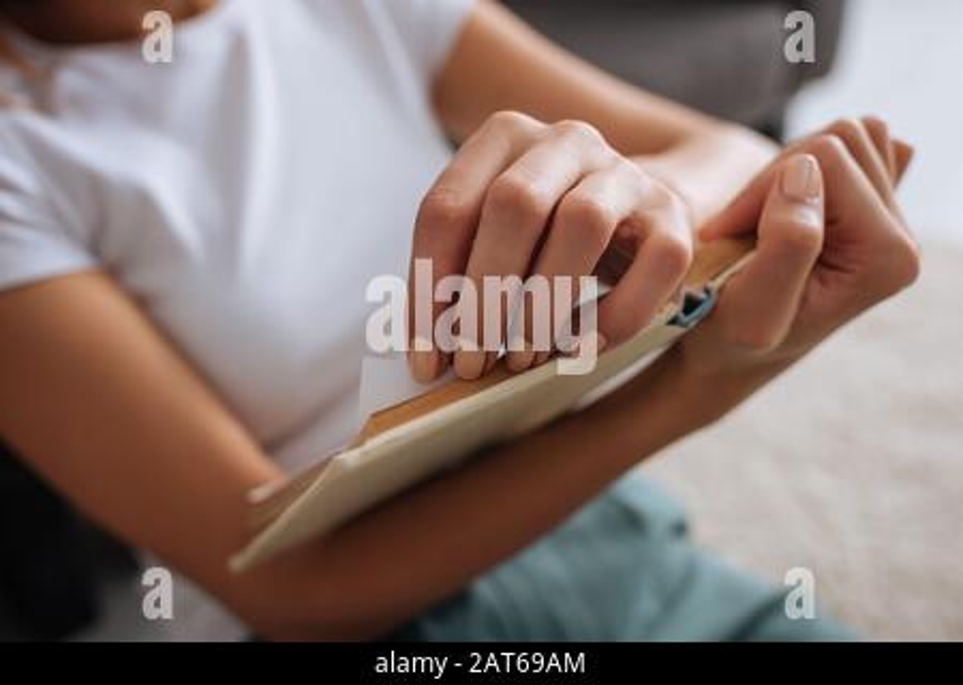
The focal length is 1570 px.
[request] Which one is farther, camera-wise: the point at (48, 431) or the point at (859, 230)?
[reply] point at (48, 431)
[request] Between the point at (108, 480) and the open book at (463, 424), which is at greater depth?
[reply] point at (108, 480)
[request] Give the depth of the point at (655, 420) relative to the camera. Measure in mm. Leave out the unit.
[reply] 595
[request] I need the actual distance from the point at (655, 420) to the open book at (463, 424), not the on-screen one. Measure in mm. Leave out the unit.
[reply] 126
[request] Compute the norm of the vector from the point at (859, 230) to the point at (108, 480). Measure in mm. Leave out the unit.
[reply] 302
